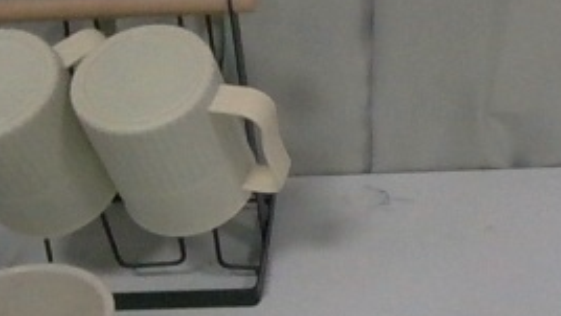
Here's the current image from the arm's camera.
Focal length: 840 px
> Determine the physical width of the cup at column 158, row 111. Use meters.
Probably around 0.082 meters.
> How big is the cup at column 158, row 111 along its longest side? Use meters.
Probably 0.117 meters.
